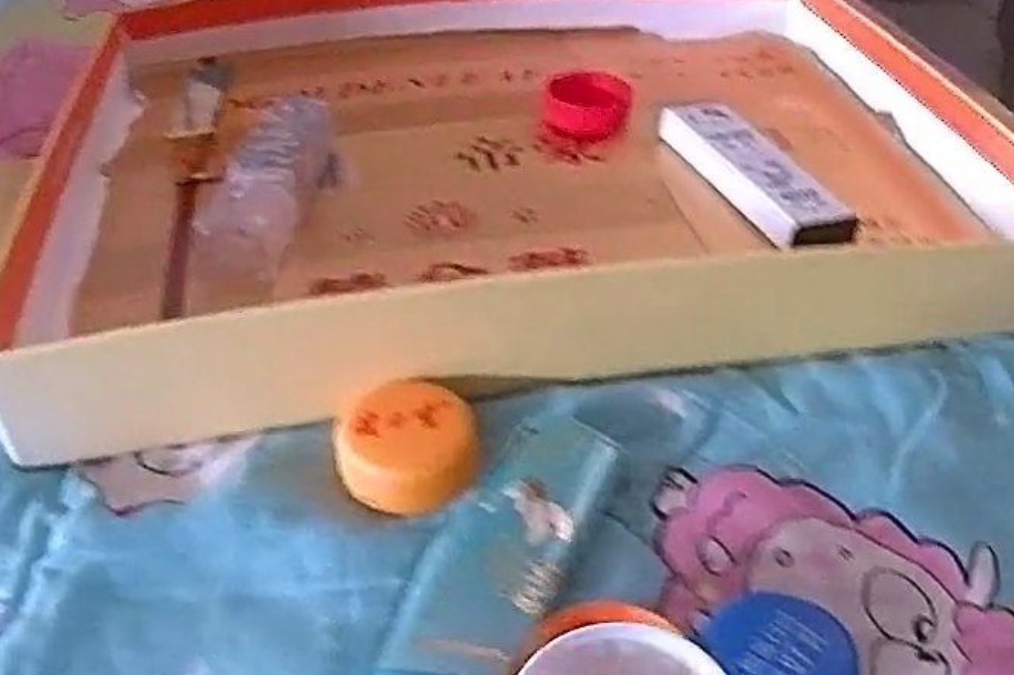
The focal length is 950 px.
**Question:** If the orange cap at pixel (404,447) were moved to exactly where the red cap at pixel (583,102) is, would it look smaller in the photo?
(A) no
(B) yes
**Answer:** (B)

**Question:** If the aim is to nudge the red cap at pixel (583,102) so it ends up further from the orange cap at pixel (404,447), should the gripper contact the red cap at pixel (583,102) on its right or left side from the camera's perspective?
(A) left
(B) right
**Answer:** (A)

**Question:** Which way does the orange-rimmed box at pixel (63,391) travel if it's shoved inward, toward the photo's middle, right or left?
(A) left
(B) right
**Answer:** (B)

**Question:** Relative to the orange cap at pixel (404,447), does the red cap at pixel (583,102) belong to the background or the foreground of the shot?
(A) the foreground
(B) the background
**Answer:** (B)

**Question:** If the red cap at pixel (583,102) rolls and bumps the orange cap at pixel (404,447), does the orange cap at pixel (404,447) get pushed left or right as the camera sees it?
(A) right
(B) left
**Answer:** (B)

